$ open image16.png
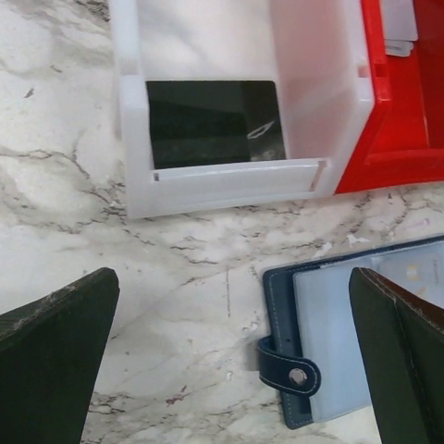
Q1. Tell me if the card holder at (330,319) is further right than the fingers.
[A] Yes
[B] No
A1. A

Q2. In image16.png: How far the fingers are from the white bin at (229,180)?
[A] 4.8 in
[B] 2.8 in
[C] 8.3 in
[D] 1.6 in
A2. B

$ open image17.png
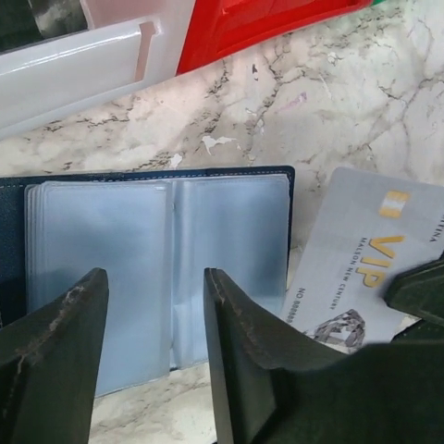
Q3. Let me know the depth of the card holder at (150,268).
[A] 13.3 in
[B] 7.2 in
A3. B

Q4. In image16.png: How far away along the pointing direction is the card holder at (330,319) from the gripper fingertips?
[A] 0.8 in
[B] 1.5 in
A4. B

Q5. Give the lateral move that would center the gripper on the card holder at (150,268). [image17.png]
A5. Left: 0.2 in.

